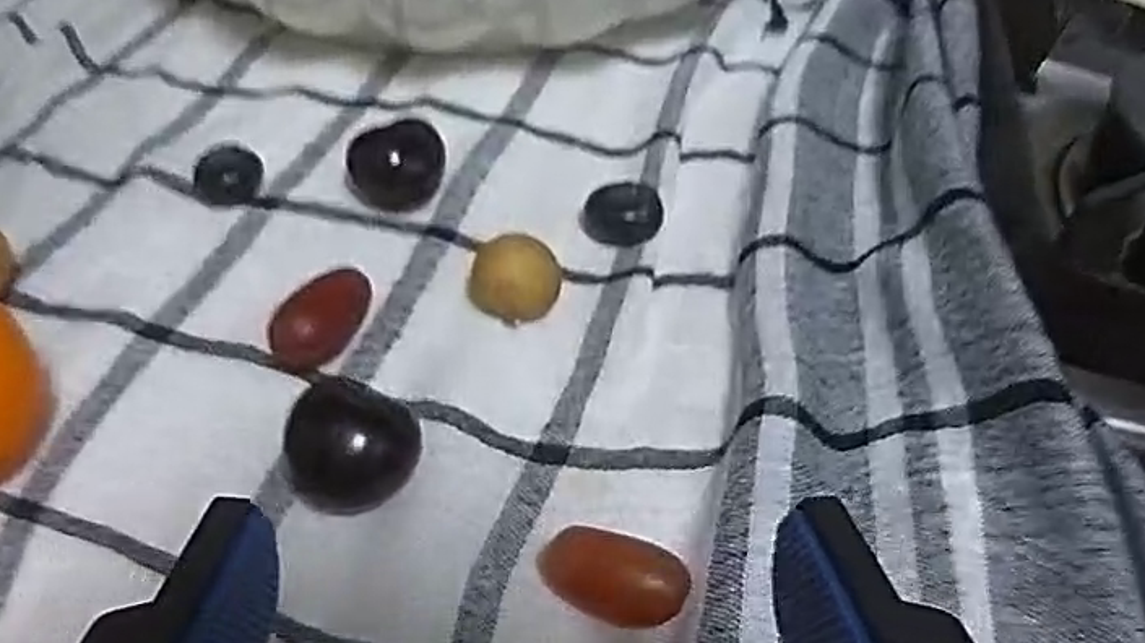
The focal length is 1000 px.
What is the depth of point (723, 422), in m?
0.236
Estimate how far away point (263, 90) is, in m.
0.343
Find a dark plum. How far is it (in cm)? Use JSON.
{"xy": [353, 452], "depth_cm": 20.3}
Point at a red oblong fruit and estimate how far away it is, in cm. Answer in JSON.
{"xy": [617, 577], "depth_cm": 19.2}
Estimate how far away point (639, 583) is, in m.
0.191
